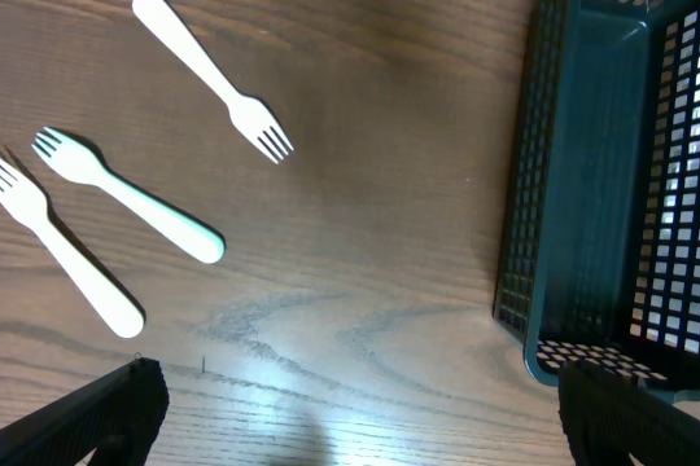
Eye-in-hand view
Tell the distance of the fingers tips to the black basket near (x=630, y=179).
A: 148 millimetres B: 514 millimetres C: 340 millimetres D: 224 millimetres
C: 340 millimetres
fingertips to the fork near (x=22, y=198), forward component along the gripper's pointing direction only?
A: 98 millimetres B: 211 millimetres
B: 211 millimetres
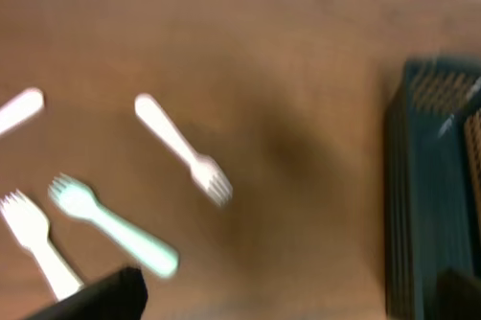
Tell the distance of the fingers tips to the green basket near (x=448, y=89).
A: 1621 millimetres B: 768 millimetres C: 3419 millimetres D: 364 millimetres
D: 364 millimetres
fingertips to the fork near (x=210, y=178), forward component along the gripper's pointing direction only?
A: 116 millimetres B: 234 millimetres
B: 234 millimetres
